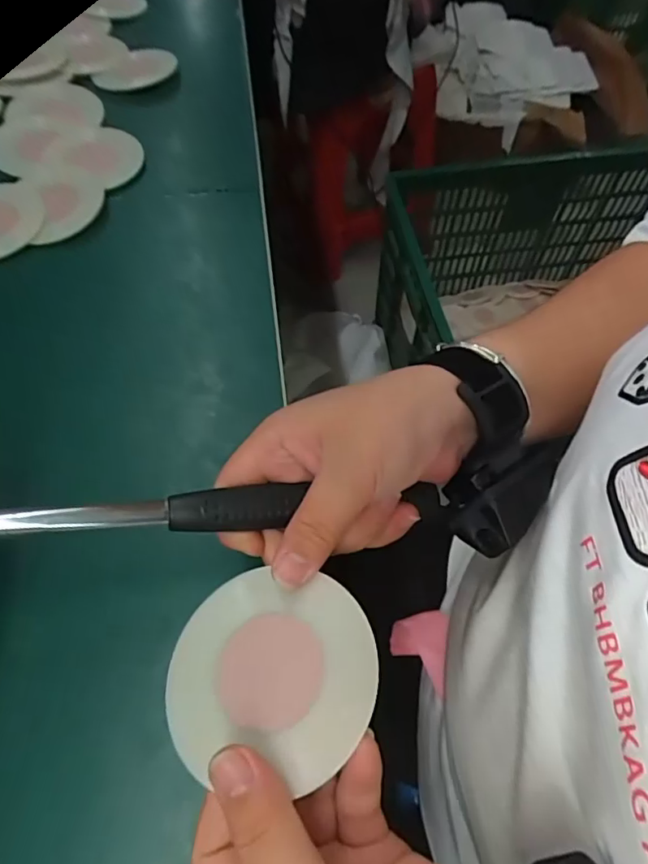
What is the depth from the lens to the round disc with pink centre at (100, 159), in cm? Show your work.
Opposite edges: (59, 139), (139, 173)
Actual size across the line of sight ≈ 7.8 cm
Size in the image = √((139 − 59)² + (173 − 139)²) = 87 px
Focal length ≈ 530 px
Distance = focal length × actual size / size in the image = 530 × 7.8 / 87 = 47.5 cm
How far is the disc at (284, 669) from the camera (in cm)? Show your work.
Opposite edges: (310, 579), (309, 794)
Actual size across the line of sight ≈ 8.7 cm
Size in the image = √((310 − 309)² + (794 − 579)²) = 215 px
Distance = focal length × actual size / size in the image = 530 × 8.7 / 215 = 21.4 cm
